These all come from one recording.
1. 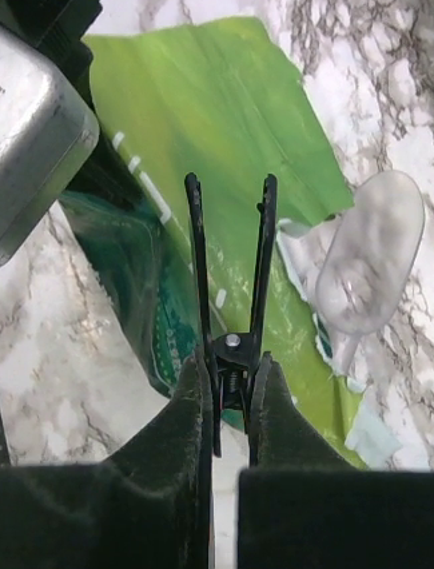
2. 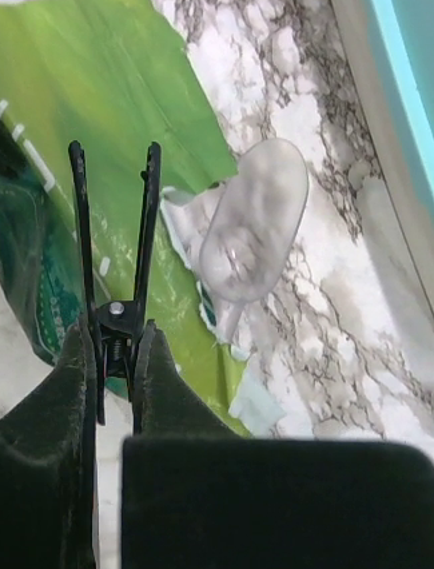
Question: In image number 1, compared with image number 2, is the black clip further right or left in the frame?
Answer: Right.

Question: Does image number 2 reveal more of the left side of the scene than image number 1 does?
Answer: No.

